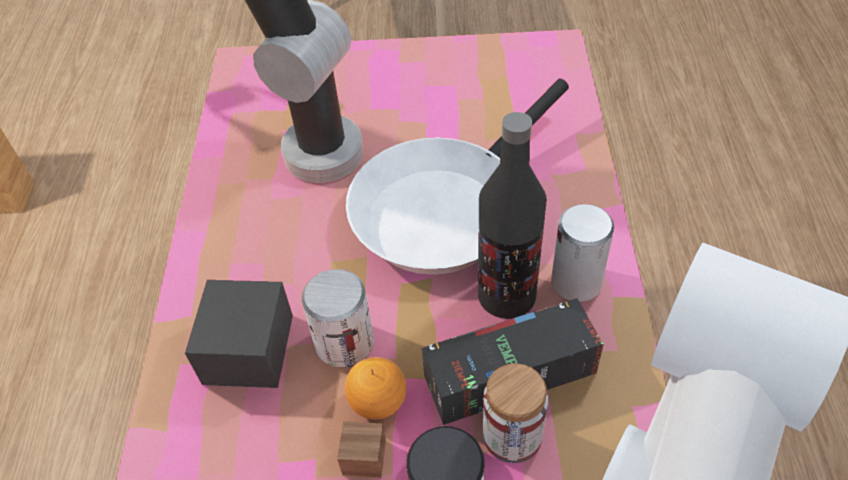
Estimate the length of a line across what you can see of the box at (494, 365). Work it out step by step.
Physical size ≈ 20.1 cm
Edge pixels: (429, 387), (595, 332)
Size in the image = √((595 − 429)² + (387 − 332)²) = 175 px
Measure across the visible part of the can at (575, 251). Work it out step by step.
Physical size ≈ 6.1 cm
Edge pixels: (555, 249), (607, 256)
Size in the image = √((607 − 555)² + (256 − 249)²) = 52 px
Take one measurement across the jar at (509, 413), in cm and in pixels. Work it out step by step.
Physical size ≈ 6.4 cm
Edge pixels: (483, 413), (545, 413)
Size in the image = 545 − 483 = 62 px
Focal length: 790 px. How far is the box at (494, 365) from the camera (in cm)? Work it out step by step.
Depth = focal length × physical size / size in the image = 790 × 20.1 / 175 = 90.7 cm
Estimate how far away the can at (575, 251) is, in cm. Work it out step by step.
Depth = focal length × physical size / size in the image = 790 × 6.1 / 52 = 92.7 cm
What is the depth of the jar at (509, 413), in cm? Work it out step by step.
Depth = focal length × physical size / size in the image = 790 × 6.4 / 62 = 81.5 cm
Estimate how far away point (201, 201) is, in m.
1.16
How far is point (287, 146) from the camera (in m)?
1.17
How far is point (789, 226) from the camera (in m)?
1.99
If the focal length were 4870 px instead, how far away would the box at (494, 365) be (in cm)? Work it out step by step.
Depth = focal length × physical size / size in the image = 4870 × 20.1 / 175 = 559.4 cm
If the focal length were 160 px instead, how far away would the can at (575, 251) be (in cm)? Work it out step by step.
Depth = focal length × physical size / size in the image = 160 × 6.1 / 52 = 18.8 cm
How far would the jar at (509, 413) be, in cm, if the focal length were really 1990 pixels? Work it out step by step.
Depth = focal length × physical size / size in the image = 1990 × 6.4 / 62 = 205.4 cm
